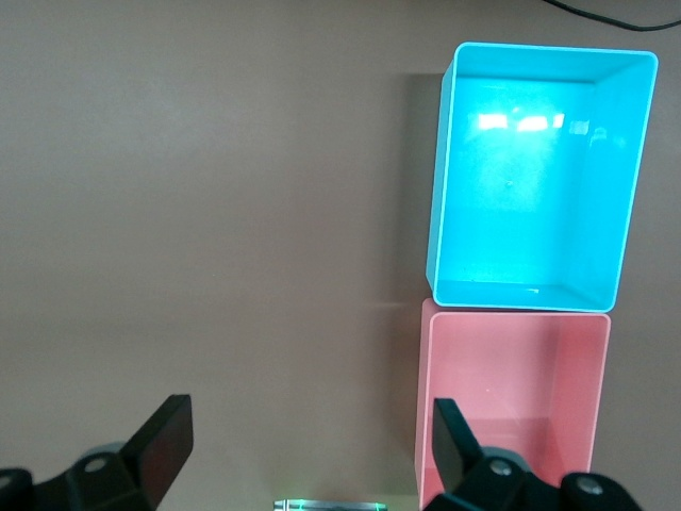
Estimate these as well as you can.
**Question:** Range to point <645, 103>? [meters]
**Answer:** 0.499

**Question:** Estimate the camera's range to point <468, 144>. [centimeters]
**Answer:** 59.9

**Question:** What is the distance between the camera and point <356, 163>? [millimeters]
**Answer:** 600

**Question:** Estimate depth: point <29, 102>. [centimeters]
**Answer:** 58.3

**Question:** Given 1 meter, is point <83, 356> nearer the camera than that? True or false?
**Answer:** true

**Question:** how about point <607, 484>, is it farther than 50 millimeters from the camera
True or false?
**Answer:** true

